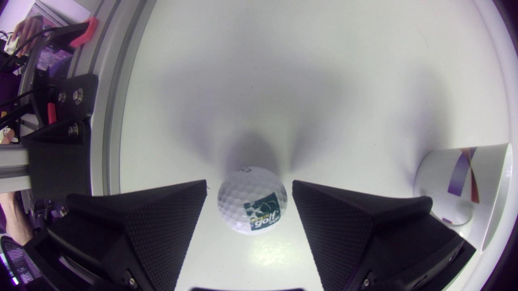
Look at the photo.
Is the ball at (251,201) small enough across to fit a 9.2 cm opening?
Yes
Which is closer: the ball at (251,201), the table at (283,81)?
It looks like the ball is nearer.
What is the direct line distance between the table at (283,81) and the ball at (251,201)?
I get 0.088 m.
